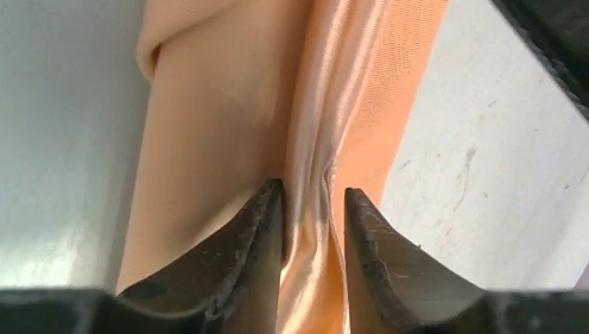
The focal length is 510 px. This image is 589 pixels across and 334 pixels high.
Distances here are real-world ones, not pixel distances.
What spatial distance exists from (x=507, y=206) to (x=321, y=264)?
241 millimetres

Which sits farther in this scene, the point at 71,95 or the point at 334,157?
the point at 334,157

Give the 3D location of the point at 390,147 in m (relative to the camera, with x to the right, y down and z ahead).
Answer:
(0.036, -0.007, 0.188)

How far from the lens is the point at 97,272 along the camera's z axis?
13.7 centimetres

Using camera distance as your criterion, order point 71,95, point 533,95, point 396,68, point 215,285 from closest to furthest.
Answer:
point 215,285
point 71,95
point 396,68
point 533,95

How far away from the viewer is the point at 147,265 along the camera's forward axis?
0.455 ft

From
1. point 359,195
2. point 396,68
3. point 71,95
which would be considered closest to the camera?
point 71,95

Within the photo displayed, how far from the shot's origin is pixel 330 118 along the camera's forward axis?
14.5 centimetres

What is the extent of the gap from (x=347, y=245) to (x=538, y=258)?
1.425 ft

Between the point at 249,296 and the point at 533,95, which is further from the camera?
the point at 533,95

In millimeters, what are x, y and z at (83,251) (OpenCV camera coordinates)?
(-53, 21, 131)

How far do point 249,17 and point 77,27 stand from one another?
39 mm

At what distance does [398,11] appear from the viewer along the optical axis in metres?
0.15

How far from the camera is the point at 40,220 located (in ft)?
0.39

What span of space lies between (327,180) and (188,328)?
10.4 centimetres

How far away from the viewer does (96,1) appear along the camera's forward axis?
10.4cm

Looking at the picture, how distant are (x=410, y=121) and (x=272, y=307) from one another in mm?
107

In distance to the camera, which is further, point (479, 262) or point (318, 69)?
point (479, 262)

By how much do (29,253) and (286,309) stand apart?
76 millimetres

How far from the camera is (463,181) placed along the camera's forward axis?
0.28m

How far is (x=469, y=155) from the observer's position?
267mm

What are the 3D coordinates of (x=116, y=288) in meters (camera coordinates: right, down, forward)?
(-0.048, 0.033, 0.143)

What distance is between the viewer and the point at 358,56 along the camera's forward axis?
13.9 centimetres
